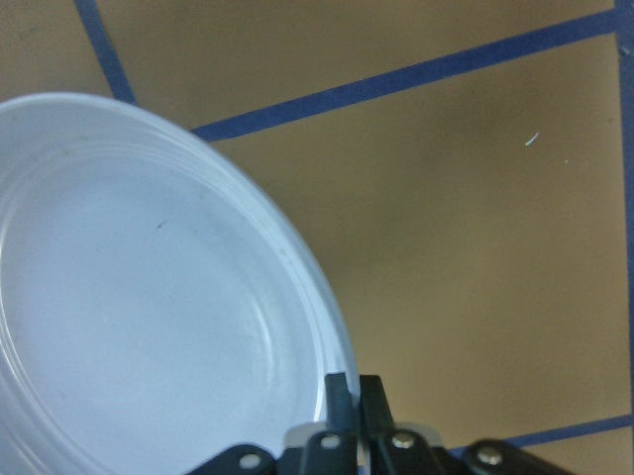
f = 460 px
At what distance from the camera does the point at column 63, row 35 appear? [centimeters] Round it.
22 cm.
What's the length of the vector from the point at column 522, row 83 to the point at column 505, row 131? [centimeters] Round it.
2 cm.
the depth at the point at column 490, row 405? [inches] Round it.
11 in.
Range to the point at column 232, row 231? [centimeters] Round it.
22 cm.
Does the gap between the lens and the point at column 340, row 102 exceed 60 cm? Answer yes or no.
No.
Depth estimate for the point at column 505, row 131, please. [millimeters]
227 mm.
